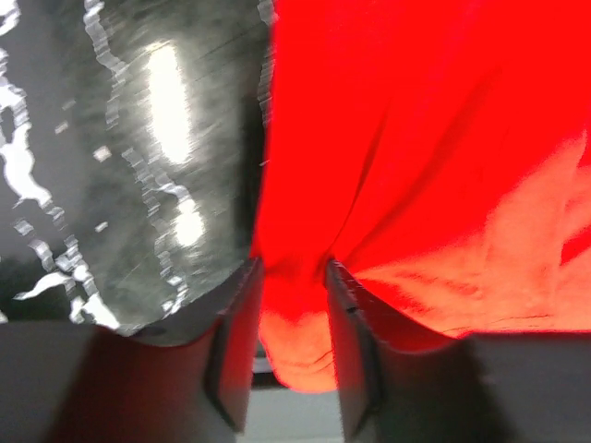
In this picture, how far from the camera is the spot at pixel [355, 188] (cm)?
13.9 cm

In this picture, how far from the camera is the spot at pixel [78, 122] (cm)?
12.5 cm

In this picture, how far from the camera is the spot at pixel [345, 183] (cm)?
13.7 cm

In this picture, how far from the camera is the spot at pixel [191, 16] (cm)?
11.3 cm

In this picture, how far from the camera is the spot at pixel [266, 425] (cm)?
19.9 cm

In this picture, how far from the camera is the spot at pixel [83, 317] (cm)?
16.1 cm

